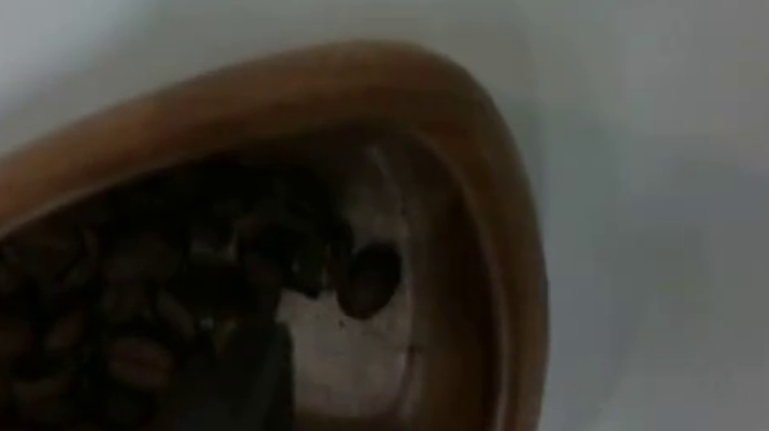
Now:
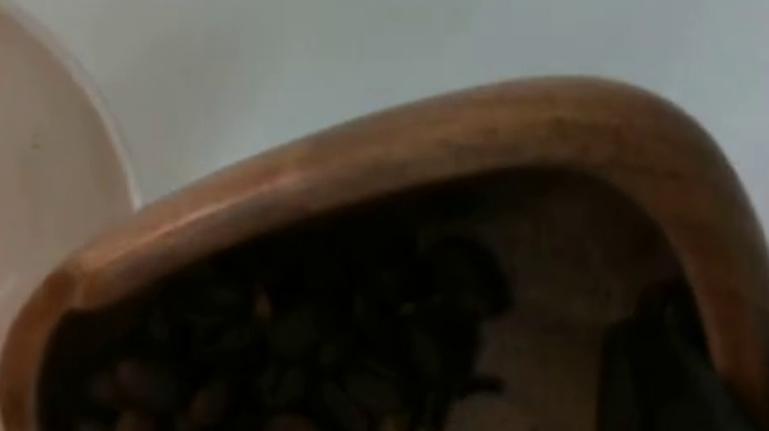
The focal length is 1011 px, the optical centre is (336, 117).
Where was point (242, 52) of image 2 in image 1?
out of view
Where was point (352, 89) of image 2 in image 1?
out of view
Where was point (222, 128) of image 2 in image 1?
out of view
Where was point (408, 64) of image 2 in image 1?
out of view
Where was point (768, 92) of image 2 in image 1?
out of view
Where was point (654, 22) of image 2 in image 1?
out of view
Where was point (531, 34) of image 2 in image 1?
out of view
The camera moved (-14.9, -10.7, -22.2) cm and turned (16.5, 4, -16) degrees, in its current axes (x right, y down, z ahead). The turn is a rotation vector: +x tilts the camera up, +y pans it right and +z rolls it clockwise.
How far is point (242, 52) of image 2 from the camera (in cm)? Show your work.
Same point in image 1: out of view, so can't triangulate
Depth ~ 38.4 cm
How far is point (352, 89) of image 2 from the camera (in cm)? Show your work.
Same point in image 1: out of view, so can't triangulate
Depth ~ 38.4 cm
